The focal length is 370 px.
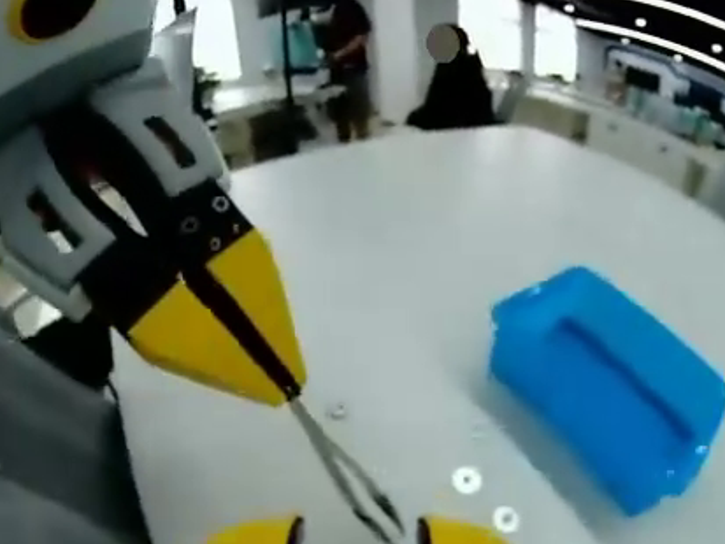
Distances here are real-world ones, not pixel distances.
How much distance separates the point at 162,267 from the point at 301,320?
0.23 metres

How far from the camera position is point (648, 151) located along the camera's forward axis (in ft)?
5.76

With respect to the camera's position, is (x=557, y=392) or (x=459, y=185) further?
(x=459, y=185)

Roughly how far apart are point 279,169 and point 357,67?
2065 millimetres

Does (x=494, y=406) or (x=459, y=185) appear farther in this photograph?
(x=459, y=185)

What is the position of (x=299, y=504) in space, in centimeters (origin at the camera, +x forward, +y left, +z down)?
(17.7, 3.6, 12.9)

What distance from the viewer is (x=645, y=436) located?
0.630 ft

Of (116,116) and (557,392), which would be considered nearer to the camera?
(116,116)

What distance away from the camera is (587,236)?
0.44 metres

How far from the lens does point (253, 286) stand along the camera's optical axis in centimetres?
10.0

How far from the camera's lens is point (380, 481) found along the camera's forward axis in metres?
0.19

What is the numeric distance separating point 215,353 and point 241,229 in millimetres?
37

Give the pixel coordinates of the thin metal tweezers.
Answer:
(343, 476)

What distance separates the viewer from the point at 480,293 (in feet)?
1.10

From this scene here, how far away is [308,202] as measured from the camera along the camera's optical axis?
0.52 m

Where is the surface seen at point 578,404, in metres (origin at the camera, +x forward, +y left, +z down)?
(0.182, -0.128, 0.073)

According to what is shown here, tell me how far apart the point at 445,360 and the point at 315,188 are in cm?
38.4

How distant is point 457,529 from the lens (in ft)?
0.27
